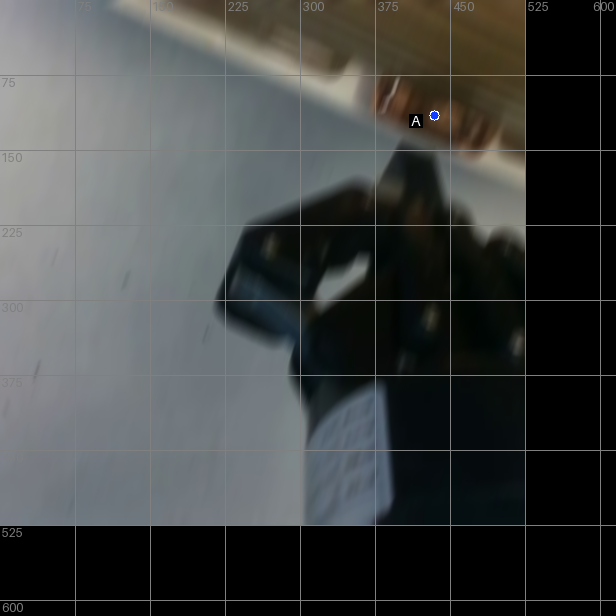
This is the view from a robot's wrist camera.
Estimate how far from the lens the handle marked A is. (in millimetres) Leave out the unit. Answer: 235
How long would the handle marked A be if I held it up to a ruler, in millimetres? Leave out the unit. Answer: 47
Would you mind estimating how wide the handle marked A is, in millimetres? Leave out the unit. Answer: 12
